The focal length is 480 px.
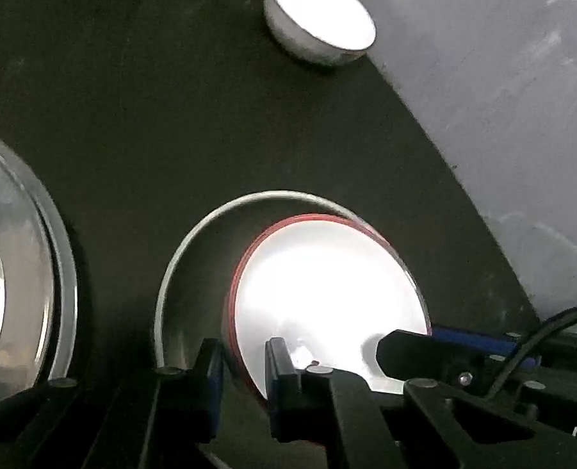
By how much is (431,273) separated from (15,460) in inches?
11.42

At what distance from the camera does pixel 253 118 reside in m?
0.29

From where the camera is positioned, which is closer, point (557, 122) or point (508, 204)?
point (557, 122)

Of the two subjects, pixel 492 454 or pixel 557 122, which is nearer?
pixel 492 454

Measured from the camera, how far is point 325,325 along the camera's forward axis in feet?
0.64

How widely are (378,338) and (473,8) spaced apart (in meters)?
0.26

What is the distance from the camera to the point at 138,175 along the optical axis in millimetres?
240

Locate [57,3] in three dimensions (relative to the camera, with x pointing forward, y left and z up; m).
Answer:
(0.259, 0.147, 0.151)

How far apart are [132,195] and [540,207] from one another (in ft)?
0.95

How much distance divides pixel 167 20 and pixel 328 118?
5.13 inches

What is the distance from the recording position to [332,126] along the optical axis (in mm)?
325

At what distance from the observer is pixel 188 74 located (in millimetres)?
285

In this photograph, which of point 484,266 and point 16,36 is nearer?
point 16,36

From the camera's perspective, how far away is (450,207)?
35.3cm

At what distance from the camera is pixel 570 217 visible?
316mm

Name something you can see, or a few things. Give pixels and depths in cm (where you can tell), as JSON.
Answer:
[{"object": "dark table", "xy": [125, 6], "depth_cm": 28.3}, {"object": "shallow steel dish", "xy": [189, 269]}]

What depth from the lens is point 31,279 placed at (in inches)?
6.64

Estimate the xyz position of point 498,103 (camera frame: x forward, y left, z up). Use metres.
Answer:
(0.326, -0.159, 0.097)
